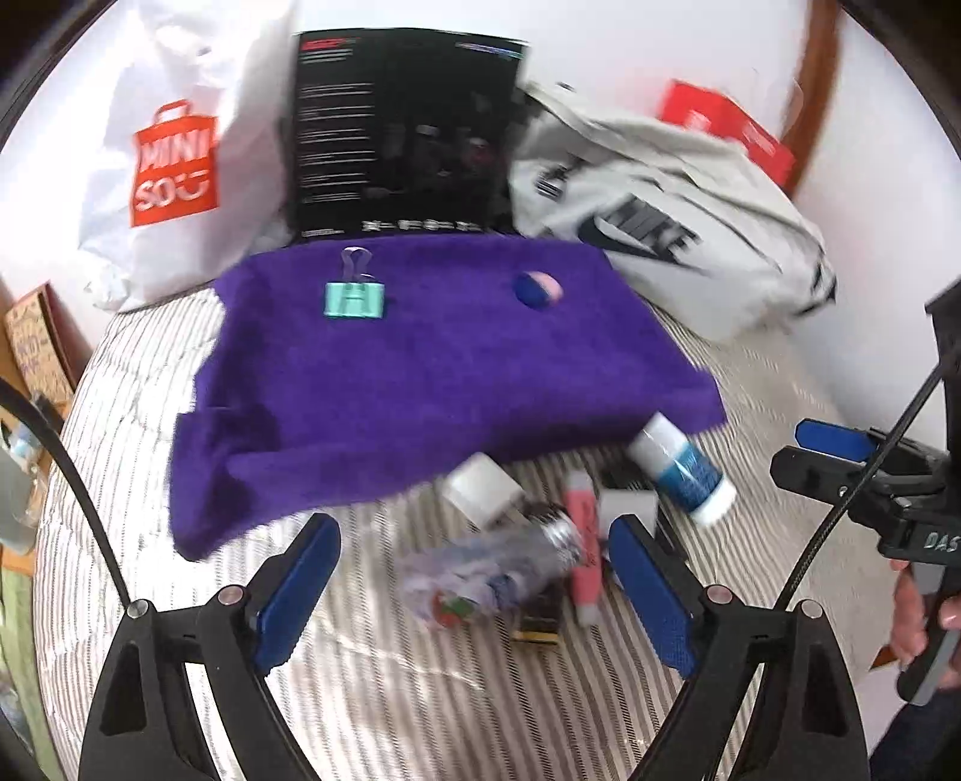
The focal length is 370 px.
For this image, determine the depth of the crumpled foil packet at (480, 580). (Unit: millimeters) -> About 139 mm
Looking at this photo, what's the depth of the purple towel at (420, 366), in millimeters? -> About 246 mm
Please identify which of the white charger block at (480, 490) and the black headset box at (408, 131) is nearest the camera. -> The white charger block
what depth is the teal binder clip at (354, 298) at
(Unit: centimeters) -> About 25.9 cm
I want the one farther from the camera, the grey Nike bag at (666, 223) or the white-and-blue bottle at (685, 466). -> The grey Nike bag
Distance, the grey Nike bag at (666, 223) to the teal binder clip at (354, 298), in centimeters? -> About 29.7 cm
